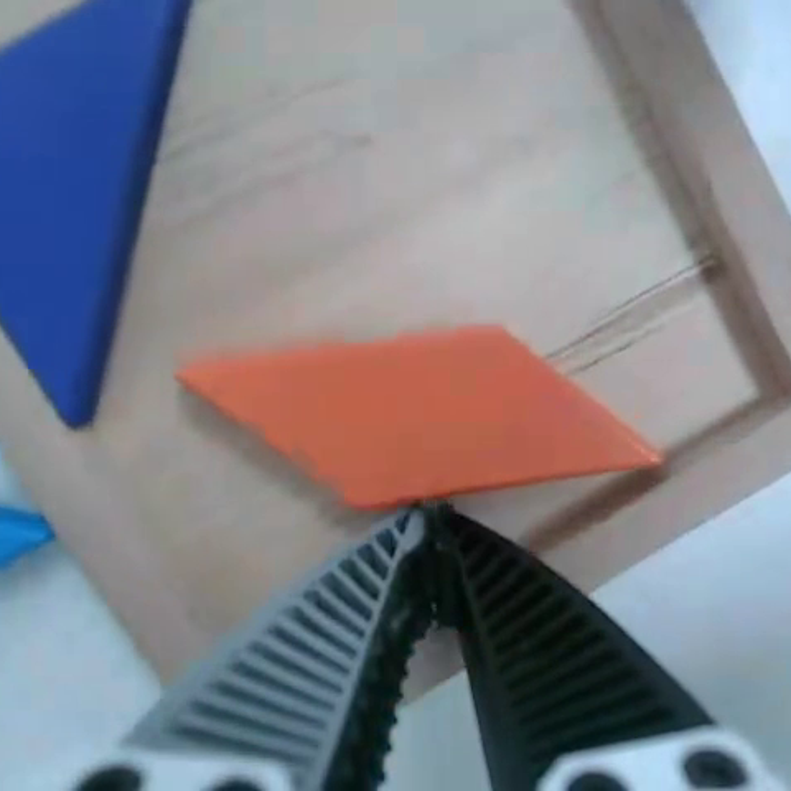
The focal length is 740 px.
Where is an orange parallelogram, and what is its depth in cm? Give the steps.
Pixel: (419, 414)
Edges: (409, 335), (429, 498)
Size in the image = √((429 − 409)² + (498 − 335)²) = 164 px
Real size ≈ 2.6 cm
Depth = focal length × real size / size in the image = 740 × 2.6 / 164 = 11.7 cm
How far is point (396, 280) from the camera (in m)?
0.117
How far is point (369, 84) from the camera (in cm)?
11.4
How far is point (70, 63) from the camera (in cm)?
10.5
